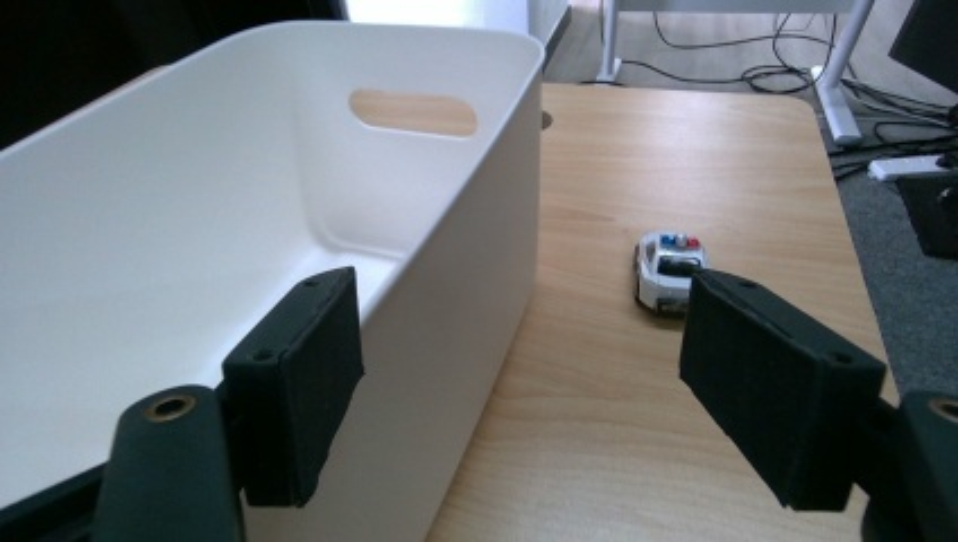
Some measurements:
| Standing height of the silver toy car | 0.038 metres |
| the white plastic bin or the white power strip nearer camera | the white plastic bin |
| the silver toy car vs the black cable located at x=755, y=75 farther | the black cable |
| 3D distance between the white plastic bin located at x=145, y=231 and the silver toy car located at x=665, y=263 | 0.275 metres |
